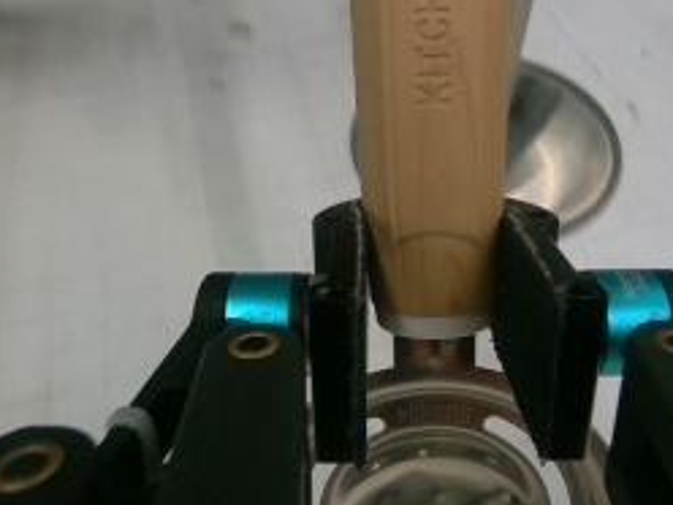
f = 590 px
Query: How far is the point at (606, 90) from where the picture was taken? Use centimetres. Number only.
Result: 34.0
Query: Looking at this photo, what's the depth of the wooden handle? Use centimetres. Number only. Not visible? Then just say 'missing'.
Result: 8.1
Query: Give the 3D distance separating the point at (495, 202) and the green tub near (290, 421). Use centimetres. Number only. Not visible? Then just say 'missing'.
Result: missing
